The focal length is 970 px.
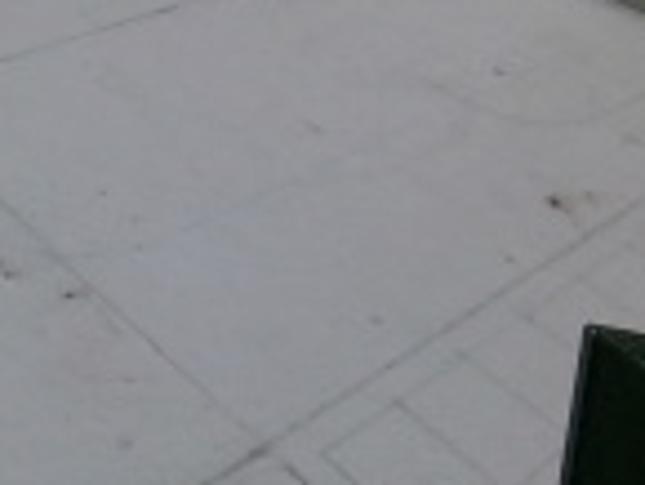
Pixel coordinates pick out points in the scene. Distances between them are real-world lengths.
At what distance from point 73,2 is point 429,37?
10.0cm

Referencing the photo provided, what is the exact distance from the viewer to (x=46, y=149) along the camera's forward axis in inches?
8.31

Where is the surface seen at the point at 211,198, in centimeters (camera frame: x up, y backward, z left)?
(1.0, -21.0, 2.5)

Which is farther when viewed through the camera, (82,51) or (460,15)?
(460,15)

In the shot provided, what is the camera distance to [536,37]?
0.301 m

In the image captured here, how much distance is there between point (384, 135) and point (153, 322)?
9.0cm

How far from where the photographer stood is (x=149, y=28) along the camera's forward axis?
263 mm

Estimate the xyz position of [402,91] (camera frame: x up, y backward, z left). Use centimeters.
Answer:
(3.8, -26.2, -1.9)

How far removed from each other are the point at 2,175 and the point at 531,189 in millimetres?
121

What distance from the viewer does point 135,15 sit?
268 mm

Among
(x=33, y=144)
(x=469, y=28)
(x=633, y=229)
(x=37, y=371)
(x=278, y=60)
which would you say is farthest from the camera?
(x=469, y=28)

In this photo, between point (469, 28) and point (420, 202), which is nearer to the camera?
point (420, 202)

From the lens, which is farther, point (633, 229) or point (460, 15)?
point (460, 15)

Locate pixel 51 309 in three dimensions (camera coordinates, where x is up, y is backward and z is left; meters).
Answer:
(-0.012, -0.173, 0.050)

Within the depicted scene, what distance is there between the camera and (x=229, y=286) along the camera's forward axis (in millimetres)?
189

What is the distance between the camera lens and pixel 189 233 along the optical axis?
19.9 cm

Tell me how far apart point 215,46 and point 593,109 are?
10.0 cm

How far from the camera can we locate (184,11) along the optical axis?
0.901 ft

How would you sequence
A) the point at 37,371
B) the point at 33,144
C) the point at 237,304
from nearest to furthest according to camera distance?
the point at 37,371
the point at 237,304
the point at 33,144

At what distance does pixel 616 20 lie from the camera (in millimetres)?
322

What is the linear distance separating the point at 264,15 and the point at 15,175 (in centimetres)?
10.6

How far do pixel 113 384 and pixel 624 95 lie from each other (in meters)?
0.178

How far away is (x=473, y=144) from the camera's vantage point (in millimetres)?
250
